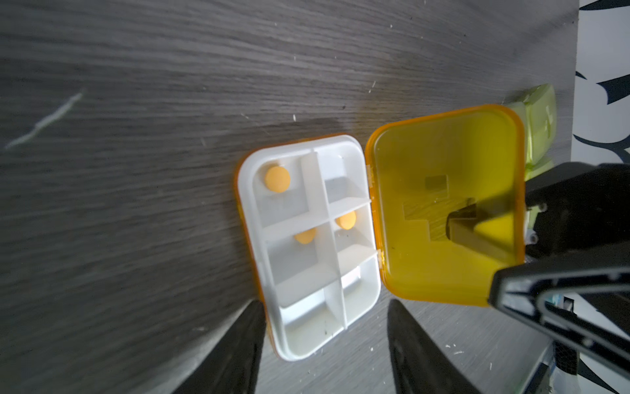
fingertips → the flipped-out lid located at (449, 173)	8.5 centimeters
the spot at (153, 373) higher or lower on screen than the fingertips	lower
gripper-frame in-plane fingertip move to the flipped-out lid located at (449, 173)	right 6.2 centimeters and up 4.7 centimeters
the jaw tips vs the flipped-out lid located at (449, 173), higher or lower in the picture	lower
